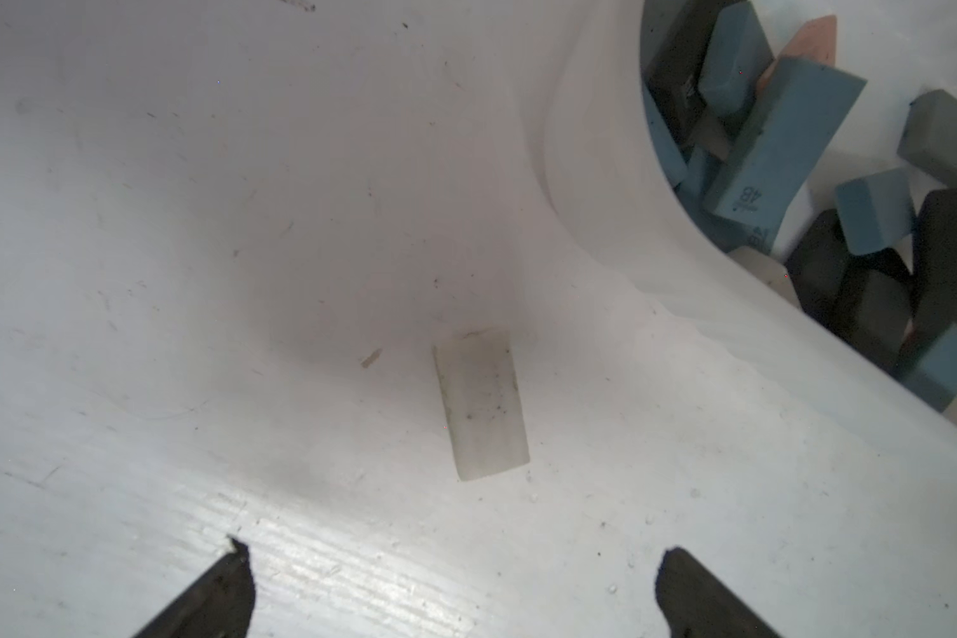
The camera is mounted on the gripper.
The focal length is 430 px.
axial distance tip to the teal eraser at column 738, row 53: 9.0 cm.
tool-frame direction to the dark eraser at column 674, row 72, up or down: Up.
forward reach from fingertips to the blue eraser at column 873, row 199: 9.1 cm.
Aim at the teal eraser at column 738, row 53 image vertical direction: Up.
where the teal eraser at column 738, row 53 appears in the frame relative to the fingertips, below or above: Above.
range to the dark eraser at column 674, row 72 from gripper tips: 15.3 cm.
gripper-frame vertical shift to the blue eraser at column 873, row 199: 5.8 cm up.
